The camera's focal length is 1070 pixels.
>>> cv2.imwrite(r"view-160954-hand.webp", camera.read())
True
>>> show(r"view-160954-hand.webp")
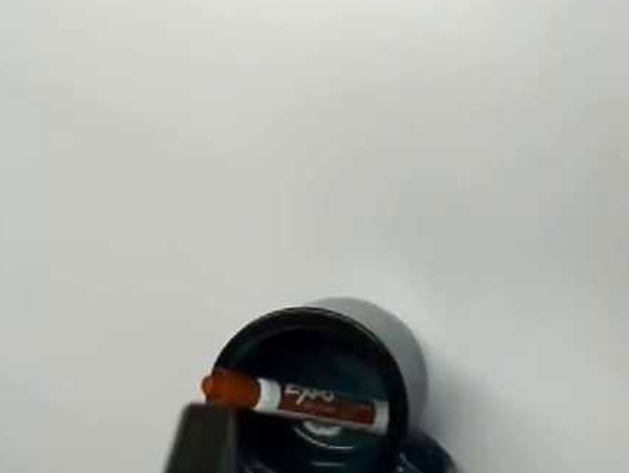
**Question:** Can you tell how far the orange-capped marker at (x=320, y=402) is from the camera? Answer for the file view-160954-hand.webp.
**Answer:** 53.9 centimeters.

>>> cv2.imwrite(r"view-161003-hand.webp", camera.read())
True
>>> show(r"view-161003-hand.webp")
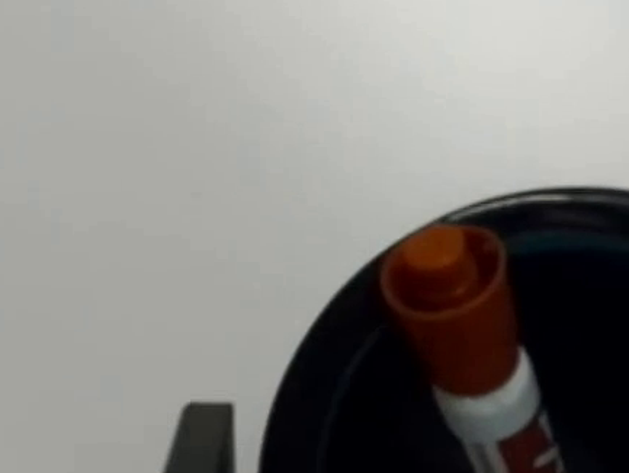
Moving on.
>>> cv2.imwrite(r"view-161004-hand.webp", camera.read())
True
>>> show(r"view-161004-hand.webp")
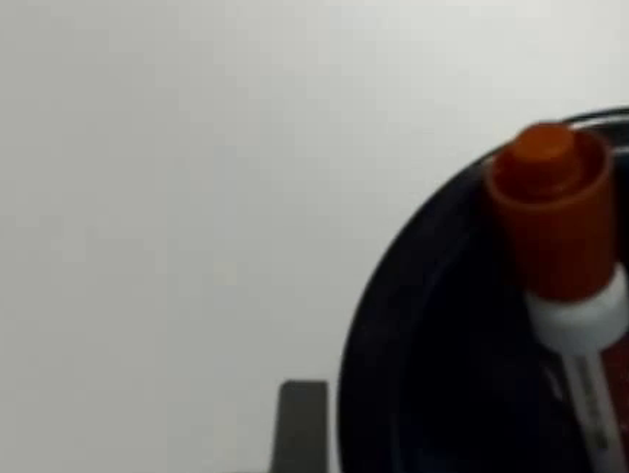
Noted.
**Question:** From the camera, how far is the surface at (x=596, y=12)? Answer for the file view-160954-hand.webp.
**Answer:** 56.1 centimeters.

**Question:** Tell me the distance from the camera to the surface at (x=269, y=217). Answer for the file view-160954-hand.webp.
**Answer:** 61.2 centimeters.

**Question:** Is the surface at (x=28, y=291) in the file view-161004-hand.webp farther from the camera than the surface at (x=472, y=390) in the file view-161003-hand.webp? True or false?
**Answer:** True.

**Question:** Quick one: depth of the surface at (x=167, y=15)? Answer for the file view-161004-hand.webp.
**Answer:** 27.8 centimeters.

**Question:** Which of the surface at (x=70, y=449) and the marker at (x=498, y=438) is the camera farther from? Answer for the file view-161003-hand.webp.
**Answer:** The surface at (x=70, y=449).

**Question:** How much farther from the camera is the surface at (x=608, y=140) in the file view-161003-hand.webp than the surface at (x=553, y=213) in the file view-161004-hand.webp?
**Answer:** 13.7 centimeters.

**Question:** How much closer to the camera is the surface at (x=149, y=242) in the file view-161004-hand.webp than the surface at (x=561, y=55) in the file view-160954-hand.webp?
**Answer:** 29.7 centimeters.

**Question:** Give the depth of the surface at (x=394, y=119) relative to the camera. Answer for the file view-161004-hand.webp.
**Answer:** 27.1 centimeters.

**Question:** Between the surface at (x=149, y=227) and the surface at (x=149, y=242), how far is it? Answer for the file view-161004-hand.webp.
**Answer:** 0.4 centimeters.

